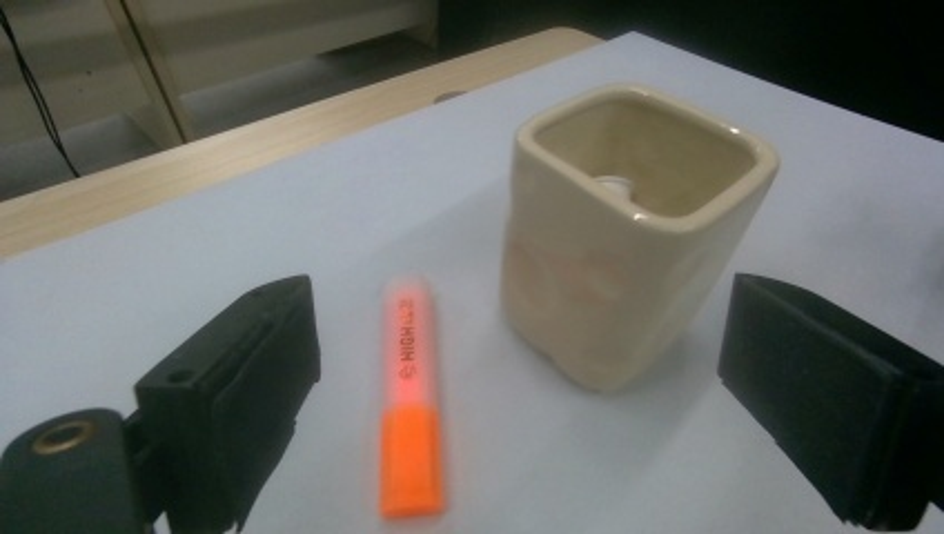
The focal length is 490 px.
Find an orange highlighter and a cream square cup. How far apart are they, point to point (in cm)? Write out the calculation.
Orange highlighter: at (410, 392), depth ≈ 21.0 cm
Cream square cup: at (626, 228), depth ≈ 15.6 cm
Offset across the image ≈ 10.2 cm
Depth offset = 21.0 - 15.6 = 5.4 cm
Total distance = √(offset across the image² + depth offset²) = √(10.2² + 5.4²) = 11.5 cm
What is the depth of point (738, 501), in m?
0.196
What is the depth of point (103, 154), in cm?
144.3
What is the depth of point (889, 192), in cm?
35.1
